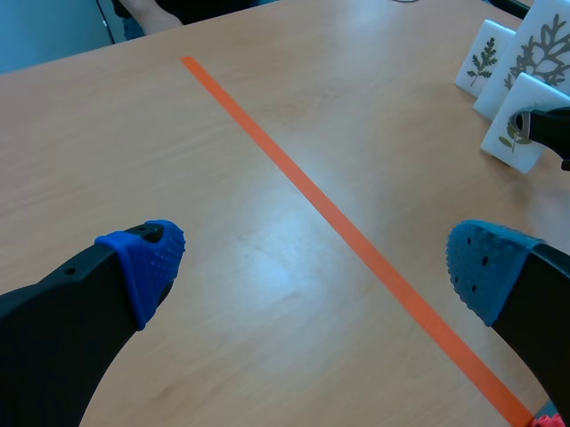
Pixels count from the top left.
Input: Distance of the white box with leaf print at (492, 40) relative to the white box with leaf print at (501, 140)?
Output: 14.3 cm
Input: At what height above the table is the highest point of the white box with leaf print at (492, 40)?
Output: 8.1 cm
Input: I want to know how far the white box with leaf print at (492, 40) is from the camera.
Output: 44.9 cm
